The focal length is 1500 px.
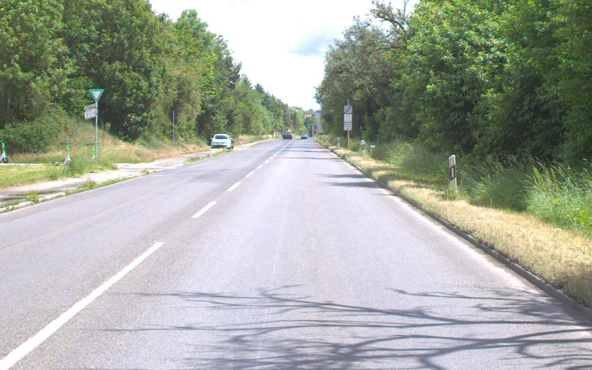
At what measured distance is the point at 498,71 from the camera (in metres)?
40.9

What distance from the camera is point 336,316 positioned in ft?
41.0

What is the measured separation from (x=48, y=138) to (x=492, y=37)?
131ft

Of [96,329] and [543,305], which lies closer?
[96,329]

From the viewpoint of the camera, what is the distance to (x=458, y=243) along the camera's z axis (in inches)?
826

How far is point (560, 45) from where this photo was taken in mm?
36629

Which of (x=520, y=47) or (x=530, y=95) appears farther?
(x=520, y=47)

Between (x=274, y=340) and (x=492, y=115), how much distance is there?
33072 mm

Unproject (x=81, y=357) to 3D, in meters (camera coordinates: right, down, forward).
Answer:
(-1.46, 1.16, 10.24)

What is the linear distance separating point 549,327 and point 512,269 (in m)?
5.06

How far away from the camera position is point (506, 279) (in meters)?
15.8

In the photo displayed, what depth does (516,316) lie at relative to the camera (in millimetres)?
12698

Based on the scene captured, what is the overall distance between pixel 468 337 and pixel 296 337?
1.29 metres

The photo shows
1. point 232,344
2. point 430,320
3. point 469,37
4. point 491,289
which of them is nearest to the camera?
point 232,344

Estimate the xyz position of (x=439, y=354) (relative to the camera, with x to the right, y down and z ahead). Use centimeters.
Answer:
(100, 117, 1044)

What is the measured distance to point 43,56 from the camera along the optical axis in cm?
7915

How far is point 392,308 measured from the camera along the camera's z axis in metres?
13.3

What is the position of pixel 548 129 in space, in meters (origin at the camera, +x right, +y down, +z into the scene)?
(6.47, -1.41, 38.23)

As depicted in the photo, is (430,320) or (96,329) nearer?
(96,329)

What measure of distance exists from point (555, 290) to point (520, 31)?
23737mm

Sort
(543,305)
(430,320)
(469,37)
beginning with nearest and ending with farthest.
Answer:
(430,320) < (543,305) < (469,37)

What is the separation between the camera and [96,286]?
15.0 m

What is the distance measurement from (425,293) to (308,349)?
4.04 m
